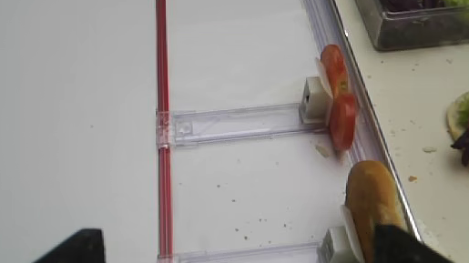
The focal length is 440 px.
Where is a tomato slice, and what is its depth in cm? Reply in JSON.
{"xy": [342, 114], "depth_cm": 35.0}
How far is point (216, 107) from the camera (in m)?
0.420
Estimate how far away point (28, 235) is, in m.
0.352
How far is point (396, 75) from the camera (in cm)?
43.5
